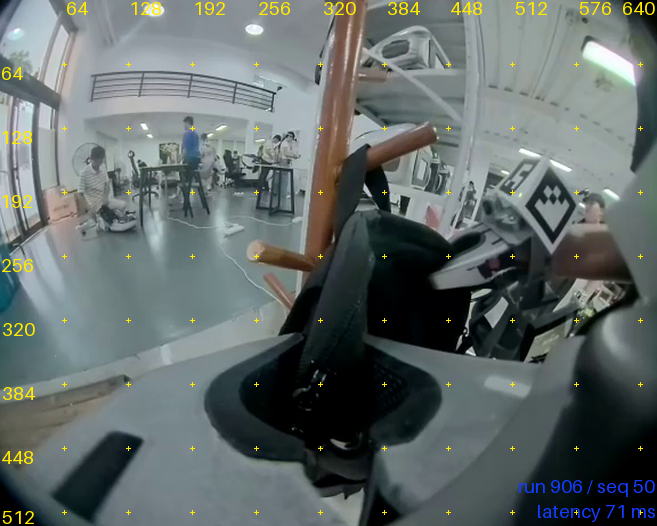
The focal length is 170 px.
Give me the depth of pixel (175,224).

About 172.5 cm.

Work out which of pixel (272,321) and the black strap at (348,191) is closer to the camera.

The black strap at (348,191).

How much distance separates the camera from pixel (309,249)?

About 19.1 cm.

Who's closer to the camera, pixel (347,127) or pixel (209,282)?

Pixel (347,127).

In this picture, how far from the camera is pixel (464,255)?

About 16.4 cm.

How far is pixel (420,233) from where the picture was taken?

About 14.5 cm.

